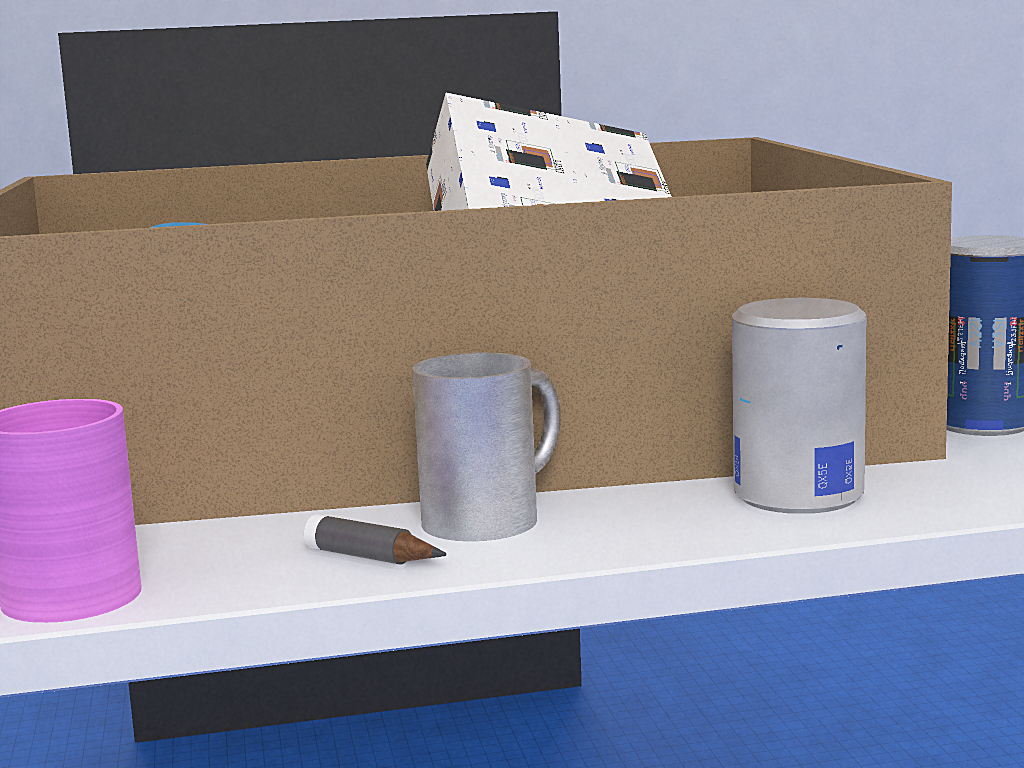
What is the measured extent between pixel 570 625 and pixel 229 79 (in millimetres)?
1718

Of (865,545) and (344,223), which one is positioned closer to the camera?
(865,545)

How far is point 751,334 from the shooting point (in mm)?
840

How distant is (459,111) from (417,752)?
155.2 centimetres

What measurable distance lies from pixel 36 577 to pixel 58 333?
17.1cm

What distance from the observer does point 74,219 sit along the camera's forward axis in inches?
48.17

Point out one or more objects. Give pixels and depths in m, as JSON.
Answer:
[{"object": "can", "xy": [986, 336], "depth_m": 0.971}]

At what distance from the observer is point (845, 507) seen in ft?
2.823

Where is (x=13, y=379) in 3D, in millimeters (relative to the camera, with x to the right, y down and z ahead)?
(-279, -3, 857)

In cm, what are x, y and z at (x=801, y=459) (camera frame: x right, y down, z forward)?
(15.9, 4.1, 84.1)

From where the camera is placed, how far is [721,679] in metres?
2.670

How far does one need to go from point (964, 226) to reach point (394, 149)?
150.6cm

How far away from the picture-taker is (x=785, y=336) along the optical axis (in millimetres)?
828

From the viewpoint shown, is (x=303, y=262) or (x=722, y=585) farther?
(x=303, y=262)

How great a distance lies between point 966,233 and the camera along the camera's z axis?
3350mm

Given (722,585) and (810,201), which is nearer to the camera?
(722,585)

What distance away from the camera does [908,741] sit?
2.415m

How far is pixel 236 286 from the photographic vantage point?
0.862 metres
